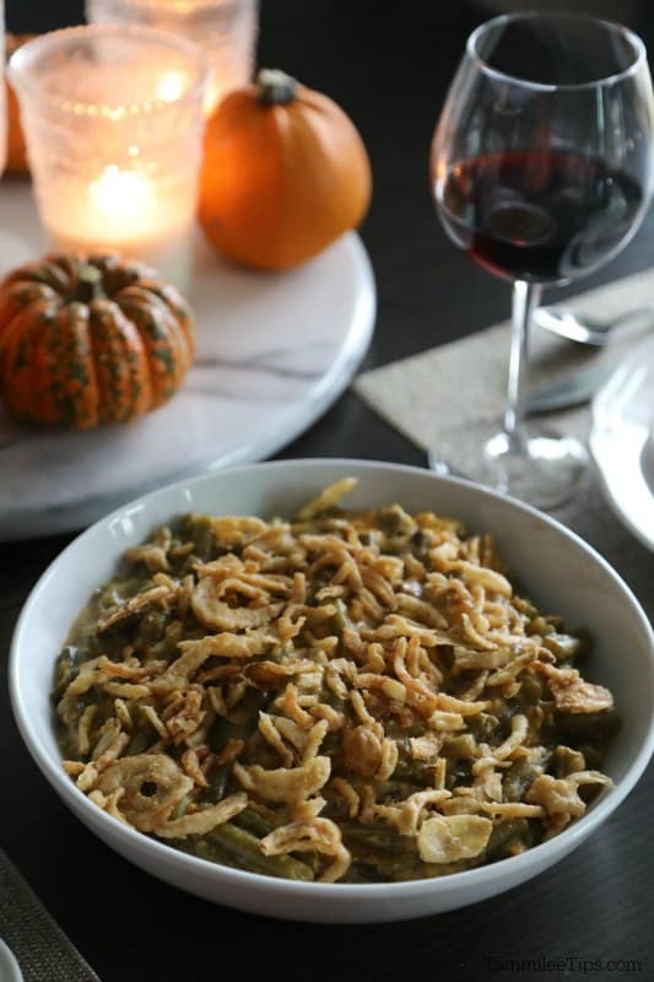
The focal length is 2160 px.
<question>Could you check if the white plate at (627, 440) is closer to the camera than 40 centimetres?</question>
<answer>no</answer>
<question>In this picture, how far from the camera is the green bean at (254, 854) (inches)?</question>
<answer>29 inches or so.</answer>
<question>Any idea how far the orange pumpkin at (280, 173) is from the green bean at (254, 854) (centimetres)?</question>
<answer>Roughly 41 centimetres.</answer>
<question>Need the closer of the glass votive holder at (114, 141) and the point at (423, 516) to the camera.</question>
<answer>The point at (423, 516).</answer>
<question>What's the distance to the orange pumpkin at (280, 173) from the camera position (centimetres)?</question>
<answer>About 104 centimetres from the camera.</answer>
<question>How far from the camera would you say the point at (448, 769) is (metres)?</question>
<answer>Estimated at 0.77 metres.</answer>
